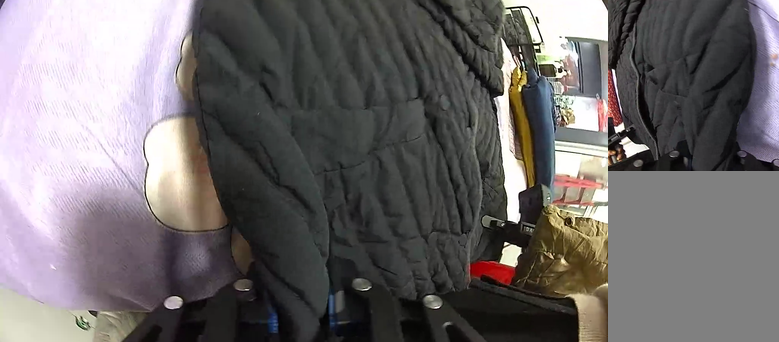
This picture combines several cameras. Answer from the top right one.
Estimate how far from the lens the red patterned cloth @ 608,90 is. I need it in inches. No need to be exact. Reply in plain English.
The depth is 26 inches.
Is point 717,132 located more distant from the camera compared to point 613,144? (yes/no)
no
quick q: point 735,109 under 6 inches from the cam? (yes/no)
yes
